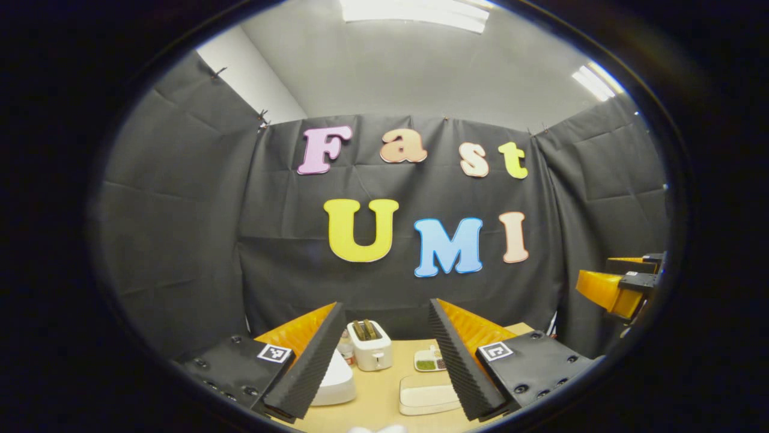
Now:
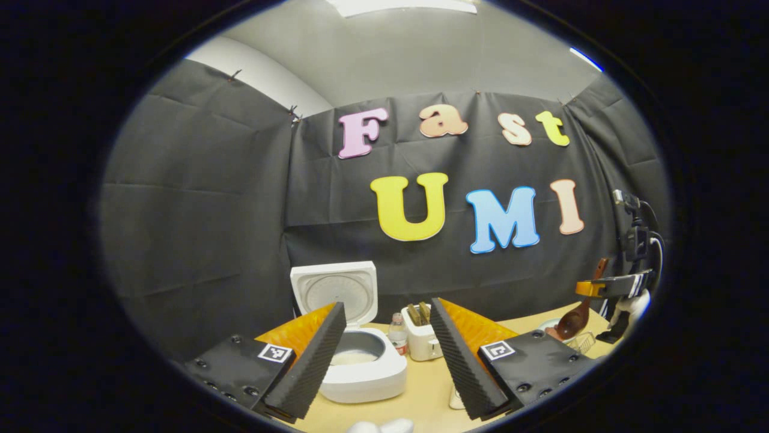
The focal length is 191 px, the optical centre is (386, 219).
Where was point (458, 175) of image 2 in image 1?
[409, 203]
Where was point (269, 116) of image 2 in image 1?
[238, 119]
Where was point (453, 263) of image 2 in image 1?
[397, 284]
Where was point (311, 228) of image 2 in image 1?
[264, 240]
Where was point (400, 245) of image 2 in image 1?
[348, 264]
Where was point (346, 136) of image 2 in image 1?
[308, 152]
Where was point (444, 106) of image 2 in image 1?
[408, 131]
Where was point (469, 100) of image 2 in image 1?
[435, 126]
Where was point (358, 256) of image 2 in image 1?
[308, 272]
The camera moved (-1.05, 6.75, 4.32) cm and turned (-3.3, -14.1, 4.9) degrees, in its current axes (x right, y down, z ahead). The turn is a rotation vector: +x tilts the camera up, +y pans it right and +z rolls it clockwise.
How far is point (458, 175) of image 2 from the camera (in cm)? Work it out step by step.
Same point in image 1: (409, 203)
Lens distortion: too large to triangulate
Depth by eye ≈ 82.8 cm
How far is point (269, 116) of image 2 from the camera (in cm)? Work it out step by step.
Same point in image 1: (238, 119)
Lens distortion: too large to triangulate
Depth by eye ≈ 84.0 cm
